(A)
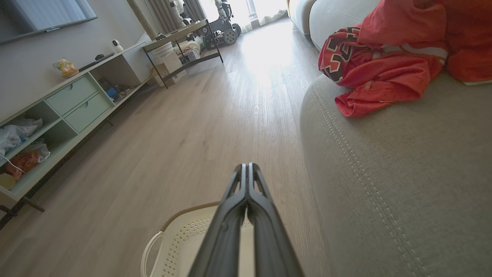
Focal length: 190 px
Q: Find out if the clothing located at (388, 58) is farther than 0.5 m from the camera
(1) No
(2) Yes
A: 1
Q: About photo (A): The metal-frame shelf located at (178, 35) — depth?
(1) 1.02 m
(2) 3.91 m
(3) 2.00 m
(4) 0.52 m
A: 3
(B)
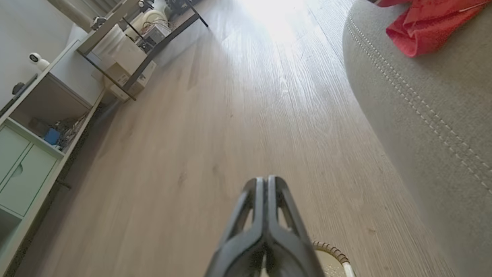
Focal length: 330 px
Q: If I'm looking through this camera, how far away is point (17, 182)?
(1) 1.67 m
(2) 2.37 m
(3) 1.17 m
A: 1
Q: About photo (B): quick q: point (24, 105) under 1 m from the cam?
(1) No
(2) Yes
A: 1
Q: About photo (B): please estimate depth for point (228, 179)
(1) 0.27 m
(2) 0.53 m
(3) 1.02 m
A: 3
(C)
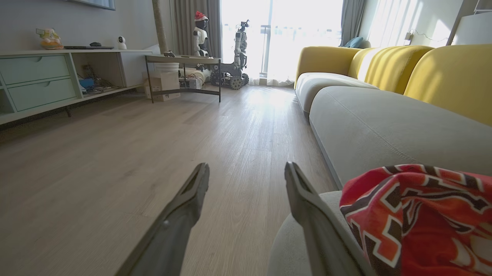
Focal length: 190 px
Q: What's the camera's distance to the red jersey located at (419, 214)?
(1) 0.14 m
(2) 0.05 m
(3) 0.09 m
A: 1
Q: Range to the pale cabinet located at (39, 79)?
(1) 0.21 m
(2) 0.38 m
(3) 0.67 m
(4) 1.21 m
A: 4
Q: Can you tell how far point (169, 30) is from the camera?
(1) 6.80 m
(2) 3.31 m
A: 2
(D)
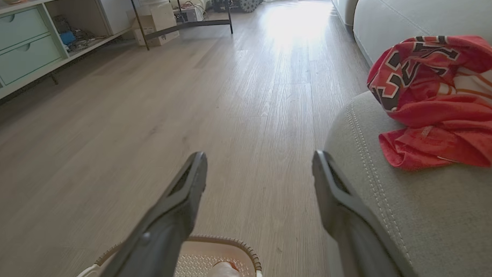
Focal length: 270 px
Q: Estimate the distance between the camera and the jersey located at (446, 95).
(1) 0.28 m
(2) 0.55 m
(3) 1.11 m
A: 1
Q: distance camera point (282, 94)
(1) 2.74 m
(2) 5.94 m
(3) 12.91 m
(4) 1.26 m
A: 4
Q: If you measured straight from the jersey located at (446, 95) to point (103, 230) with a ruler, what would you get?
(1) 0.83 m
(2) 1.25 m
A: 1
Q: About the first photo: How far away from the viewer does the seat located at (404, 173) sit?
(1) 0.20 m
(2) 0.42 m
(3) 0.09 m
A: 1
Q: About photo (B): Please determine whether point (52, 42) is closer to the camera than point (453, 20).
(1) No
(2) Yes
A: 1
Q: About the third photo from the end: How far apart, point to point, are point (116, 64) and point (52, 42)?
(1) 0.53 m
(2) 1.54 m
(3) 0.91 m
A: 3
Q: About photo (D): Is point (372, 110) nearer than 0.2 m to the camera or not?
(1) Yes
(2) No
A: 2
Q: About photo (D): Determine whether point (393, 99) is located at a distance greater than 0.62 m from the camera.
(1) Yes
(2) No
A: 2
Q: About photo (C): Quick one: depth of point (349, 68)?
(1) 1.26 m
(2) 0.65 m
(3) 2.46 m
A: 3
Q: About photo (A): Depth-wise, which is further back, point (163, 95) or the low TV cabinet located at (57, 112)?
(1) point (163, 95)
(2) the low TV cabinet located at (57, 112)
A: 1
